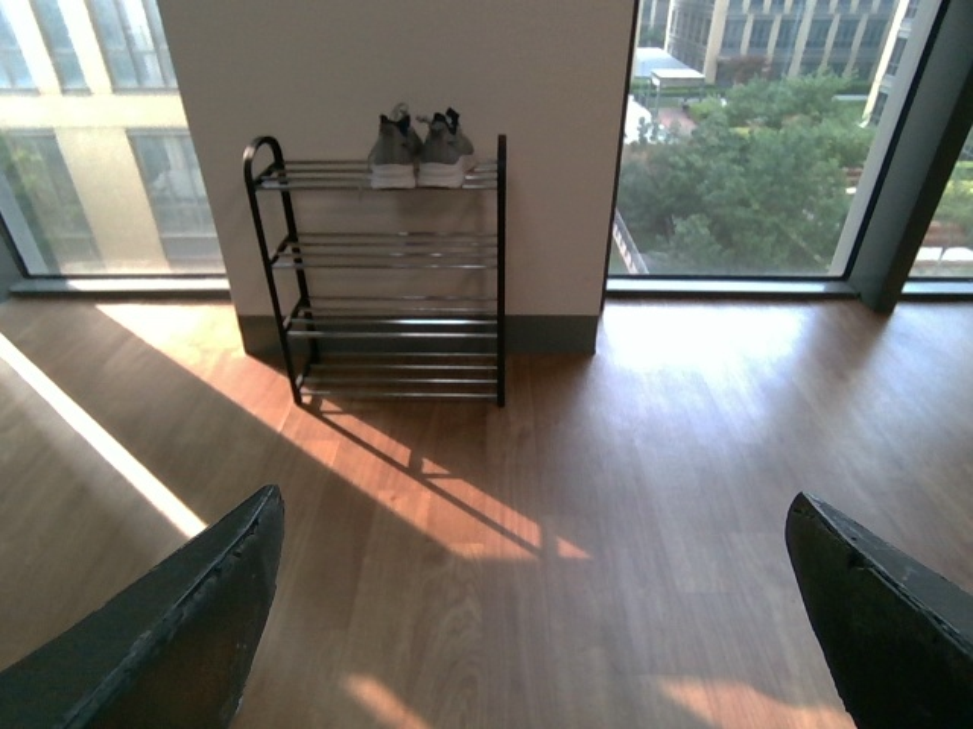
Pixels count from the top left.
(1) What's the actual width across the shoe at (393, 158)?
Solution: 8.9 cm
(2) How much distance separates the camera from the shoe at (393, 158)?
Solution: 110.8 cm
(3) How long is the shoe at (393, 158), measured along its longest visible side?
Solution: 15.3 cm
